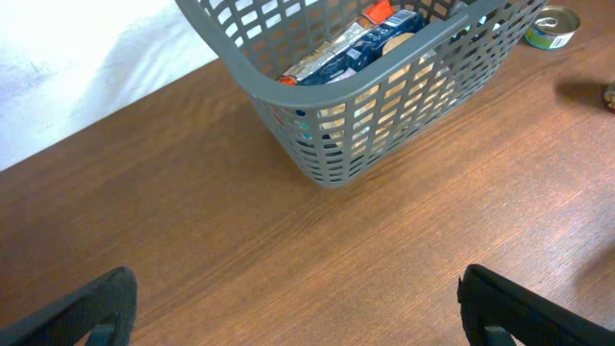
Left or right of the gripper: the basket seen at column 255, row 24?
To line up with the basket seen at column 255, row 24, the gripper must shift left.
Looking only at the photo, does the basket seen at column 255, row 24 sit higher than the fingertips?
Yes.
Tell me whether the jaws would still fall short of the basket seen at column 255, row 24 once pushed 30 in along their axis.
No.
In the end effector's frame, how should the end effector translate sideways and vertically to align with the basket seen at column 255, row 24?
Aligning the claw with the basket seen at column 255, row 24 in the end effector's frame takes 3.1 in left and 2.7 in up.
